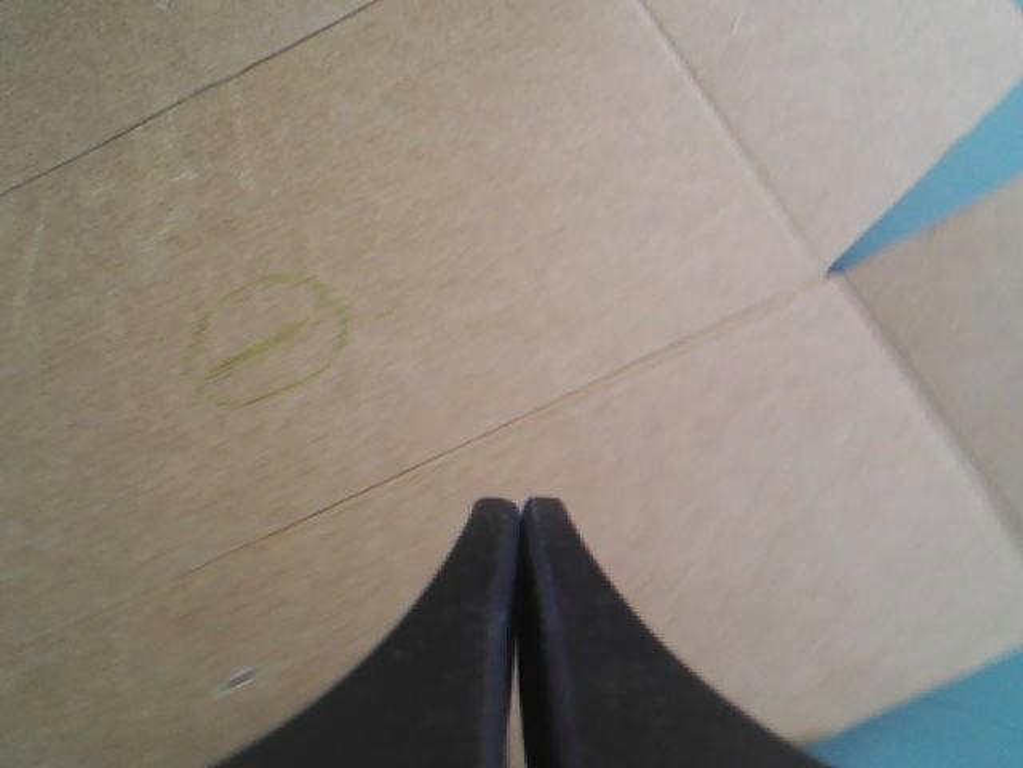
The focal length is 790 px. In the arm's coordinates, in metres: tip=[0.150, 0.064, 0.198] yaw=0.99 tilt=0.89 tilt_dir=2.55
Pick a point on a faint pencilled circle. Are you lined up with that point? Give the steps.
Faint pencilled circle: at (274, 340)
Going straight down, the gripper lands at: (504, 680)
Error right in the picture ≈ -0.089 m
Error up in the picture ≈ 0.117 m
Picture right, in the arm's axes = (cos(yaw), sin(yaw)) = (cos(0.99), sin(0.99)) = (0.549, 0.836)
Picture up, in the arm's axes = (-sin(yaw), cos(yaw)) = (-0.836, 0.549)
Move = error right × picture right + error up × picture up = -0.089 × (0.549, 0.836) + 0.117 × (-0.836, 0.549) = (-0.147, -0.010) m
Goal = tip + move = (0.150, 0.064) + (-0.147, -0.010) = (0.003, 0.054) m
Distance to move = √((-0.147)² + (-0.010)²) = 0.147 m
Lined up (within 0.02 m)? 0.147 ≥ 0.02, so no
